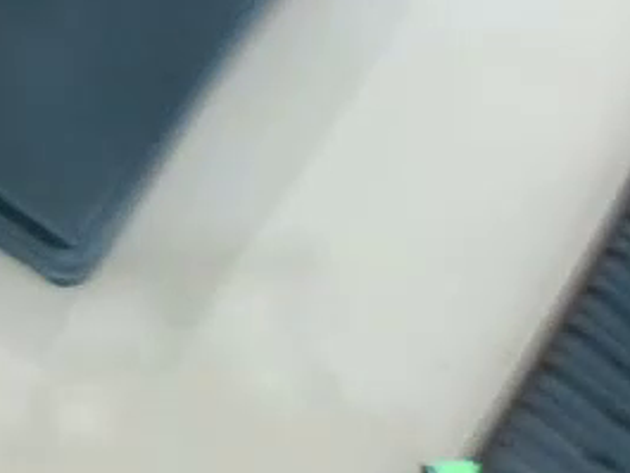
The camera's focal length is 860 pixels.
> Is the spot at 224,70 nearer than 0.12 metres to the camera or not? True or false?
False
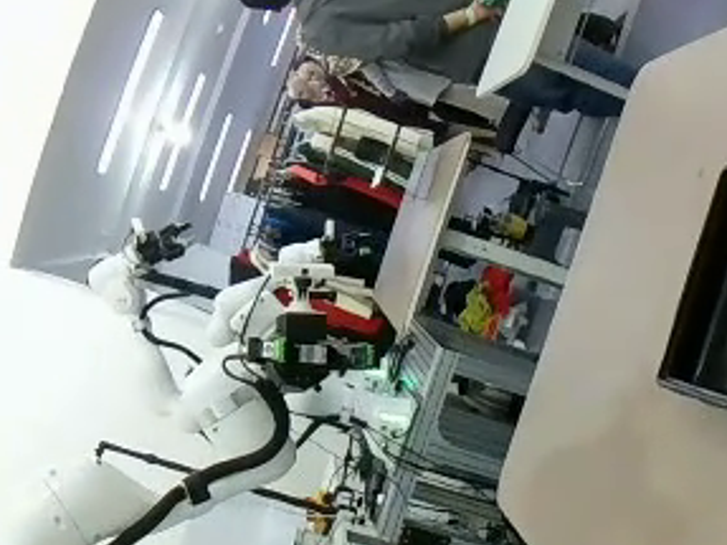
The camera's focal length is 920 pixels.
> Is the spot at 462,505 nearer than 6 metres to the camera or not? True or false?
True
